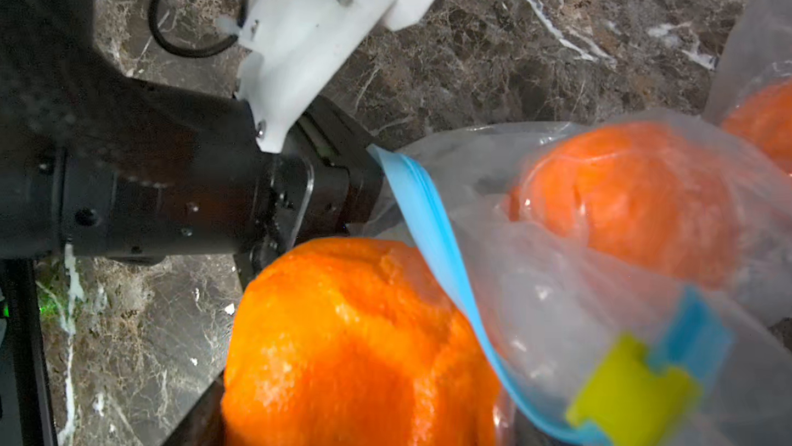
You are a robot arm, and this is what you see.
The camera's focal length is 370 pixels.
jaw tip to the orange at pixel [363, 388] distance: 18mm
